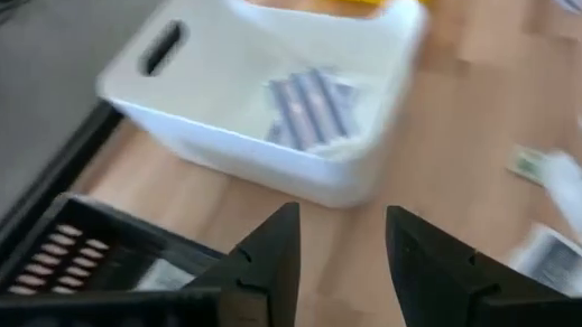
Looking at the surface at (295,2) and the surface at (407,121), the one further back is the surface at (295,2).
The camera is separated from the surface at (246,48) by 0.339 m.
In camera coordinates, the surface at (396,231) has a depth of 0.093 m.
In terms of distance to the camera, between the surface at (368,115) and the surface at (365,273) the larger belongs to the surface at (368,115).
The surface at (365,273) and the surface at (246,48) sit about 0.226 m from each other.
